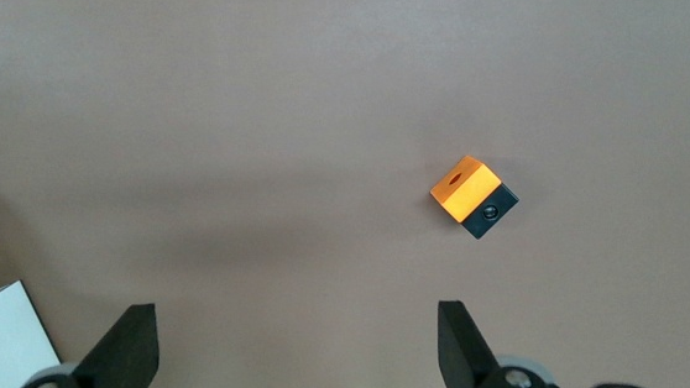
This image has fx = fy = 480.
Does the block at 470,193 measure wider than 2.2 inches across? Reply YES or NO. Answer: YES
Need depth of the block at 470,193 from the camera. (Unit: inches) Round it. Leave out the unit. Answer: 23
